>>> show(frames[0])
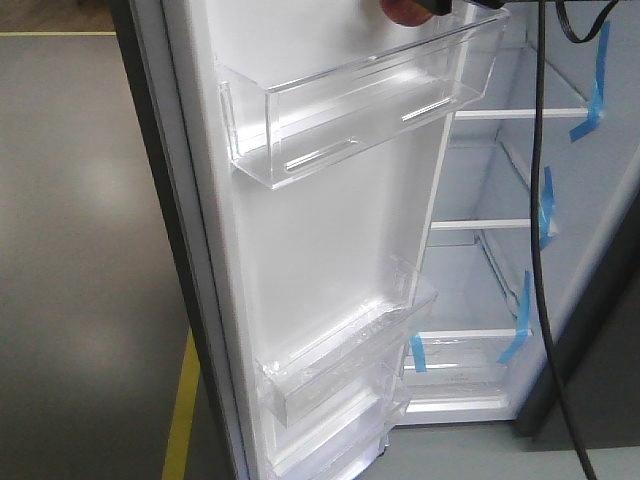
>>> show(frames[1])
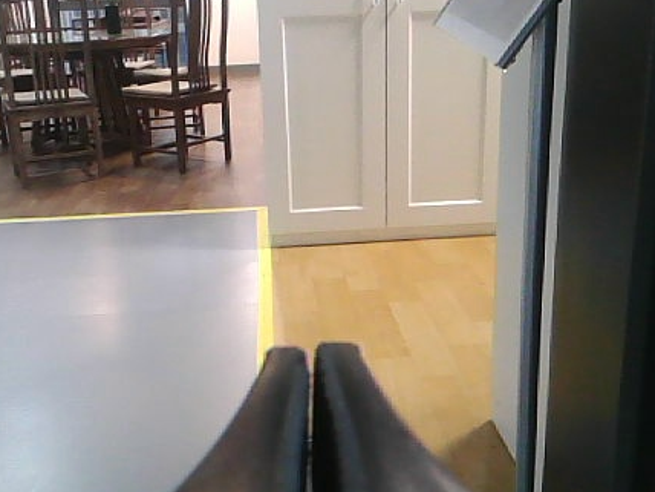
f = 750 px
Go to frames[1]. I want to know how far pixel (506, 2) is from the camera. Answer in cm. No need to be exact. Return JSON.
{"estimate_cm": 74}
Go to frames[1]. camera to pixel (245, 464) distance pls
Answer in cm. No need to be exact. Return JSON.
{"estimate_cm": 8}
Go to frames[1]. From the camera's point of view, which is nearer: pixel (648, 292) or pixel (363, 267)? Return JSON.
{"estimate": "pixel (648, 292)"}
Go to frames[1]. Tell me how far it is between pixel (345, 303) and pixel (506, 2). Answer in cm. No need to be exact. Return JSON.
{"estimate_cm": 182}
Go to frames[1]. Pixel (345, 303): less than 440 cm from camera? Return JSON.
{"estimate": true}
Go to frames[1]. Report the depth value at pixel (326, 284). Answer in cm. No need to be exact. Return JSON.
{"estimate_cm": 266}
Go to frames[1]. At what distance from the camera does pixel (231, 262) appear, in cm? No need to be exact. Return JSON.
{"estimate_cm": 288}
